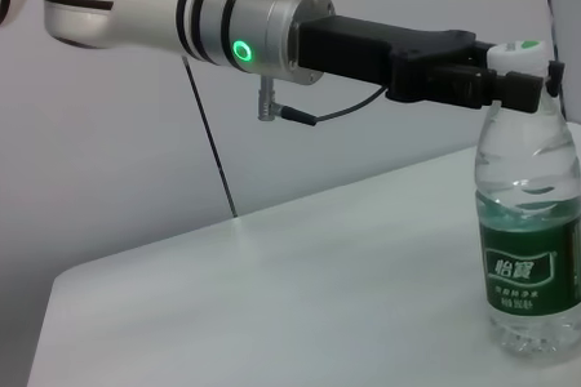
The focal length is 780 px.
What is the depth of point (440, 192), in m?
0.816
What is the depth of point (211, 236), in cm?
84.3
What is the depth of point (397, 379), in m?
0.505
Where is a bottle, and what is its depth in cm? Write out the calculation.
Location: (527, 169)
Edge pixels: (524, 113), (538, 356)
Size in the image = √((538 − 524)² + (356 − 113)²) = 243 px
Real size ≈ 14.8 cm
Depth = focal length × real size ÷ size in the image = 780 × 14.8 ÷ 243 = 47.5 cm
